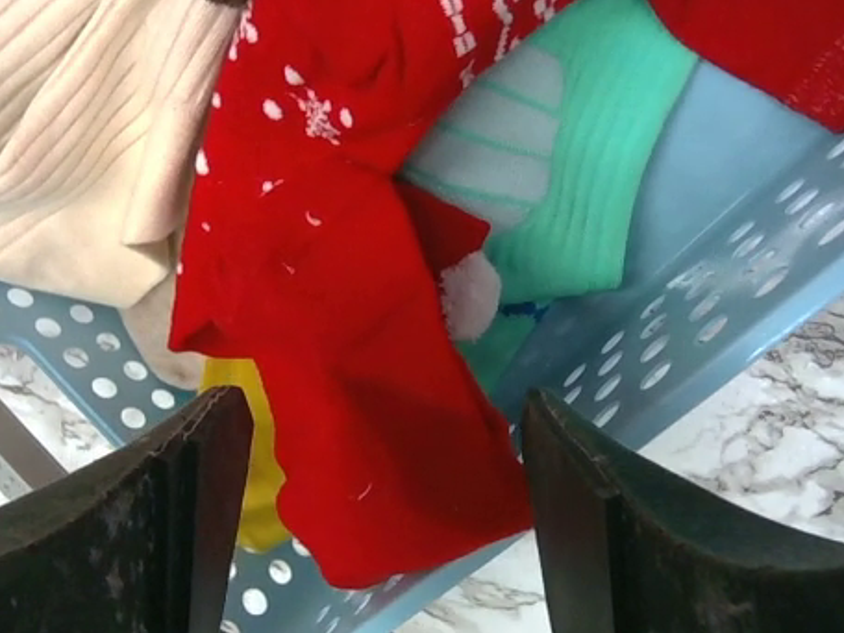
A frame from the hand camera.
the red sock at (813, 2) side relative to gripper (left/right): Right
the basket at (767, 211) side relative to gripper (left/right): Right
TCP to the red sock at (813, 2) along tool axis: 8.2cm
